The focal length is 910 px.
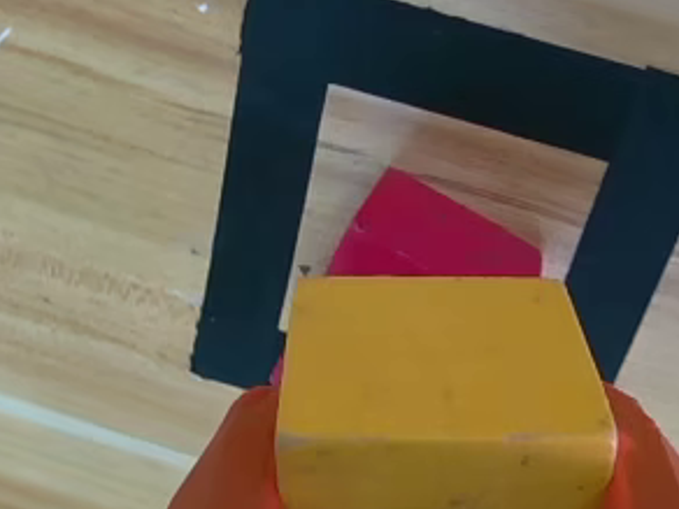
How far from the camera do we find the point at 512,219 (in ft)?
0.67

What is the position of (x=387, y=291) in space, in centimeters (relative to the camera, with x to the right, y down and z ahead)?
(0.7, 0.6, 13.5)

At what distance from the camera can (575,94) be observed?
19.0cm

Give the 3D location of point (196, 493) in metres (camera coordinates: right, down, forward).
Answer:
(-0.018, 0.030, 0.114)

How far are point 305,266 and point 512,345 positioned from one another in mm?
100

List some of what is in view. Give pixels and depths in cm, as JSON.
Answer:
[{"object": "yellow cube", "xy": [442, 403], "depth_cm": 11.7}]

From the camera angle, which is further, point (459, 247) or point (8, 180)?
point (8, 180)

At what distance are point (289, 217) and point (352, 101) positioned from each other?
3.1cm

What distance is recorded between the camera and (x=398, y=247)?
0.19m

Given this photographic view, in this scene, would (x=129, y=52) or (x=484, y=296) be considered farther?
(x=129, y=52)

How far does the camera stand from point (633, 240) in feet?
0.65

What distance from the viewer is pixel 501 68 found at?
0.19 meters

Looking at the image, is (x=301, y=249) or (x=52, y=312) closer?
(x=301, y=249)

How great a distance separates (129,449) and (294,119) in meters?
0.11

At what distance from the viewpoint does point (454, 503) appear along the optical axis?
116mm

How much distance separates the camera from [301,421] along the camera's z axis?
0.376ft

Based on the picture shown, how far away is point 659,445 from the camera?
4.64 inches

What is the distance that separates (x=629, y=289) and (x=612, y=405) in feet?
0.26
